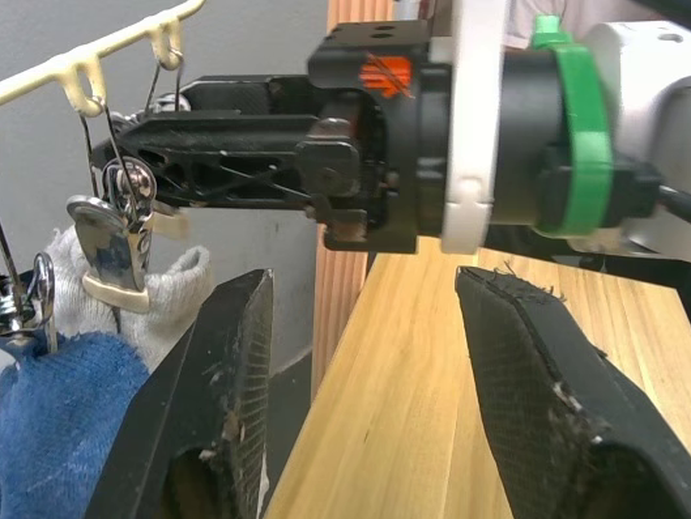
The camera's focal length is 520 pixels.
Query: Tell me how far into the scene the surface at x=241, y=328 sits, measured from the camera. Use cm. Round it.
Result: 7cm.
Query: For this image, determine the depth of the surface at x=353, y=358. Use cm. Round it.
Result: 42cm.
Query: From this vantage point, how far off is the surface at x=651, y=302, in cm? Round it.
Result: 50cm.
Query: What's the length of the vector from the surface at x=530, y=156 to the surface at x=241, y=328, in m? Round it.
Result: 0.08m.
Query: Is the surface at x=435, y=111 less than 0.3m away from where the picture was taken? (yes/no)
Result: Yes.
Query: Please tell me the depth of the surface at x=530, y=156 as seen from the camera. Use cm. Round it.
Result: 12cm.
